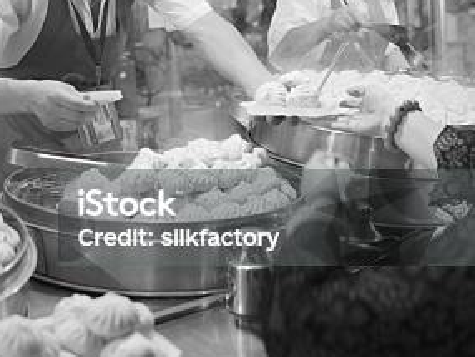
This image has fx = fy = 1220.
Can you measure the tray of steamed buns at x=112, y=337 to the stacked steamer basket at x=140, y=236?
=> 0.28 metres.
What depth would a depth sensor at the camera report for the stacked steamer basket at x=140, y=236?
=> 1.97 metres.
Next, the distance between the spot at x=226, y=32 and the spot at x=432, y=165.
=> 0.48 metres.
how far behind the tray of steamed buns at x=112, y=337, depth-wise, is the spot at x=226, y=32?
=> 0.65 metres.
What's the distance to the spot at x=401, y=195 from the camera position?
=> 2.20 metres.
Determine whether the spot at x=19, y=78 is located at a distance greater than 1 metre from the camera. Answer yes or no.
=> Yes.
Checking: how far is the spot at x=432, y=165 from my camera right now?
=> 2.12 metres.
